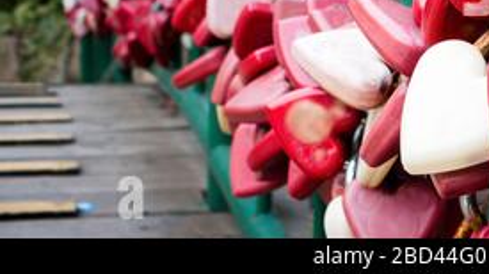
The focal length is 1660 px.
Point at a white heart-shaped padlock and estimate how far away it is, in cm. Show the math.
Location: (447, 111)
Edge pixels: (438, 171), (457, 41)
Span in the image = √((457 - 438)² + (171 - 41)²) = 131 px
Real span ≈ 4.4 cm
Distance = focal length × real span / span in the image = 1660 × 4.4 / 131 = 55.8 cm
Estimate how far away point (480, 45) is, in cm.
57.5
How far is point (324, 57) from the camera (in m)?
0.68
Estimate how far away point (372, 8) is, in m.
0.64
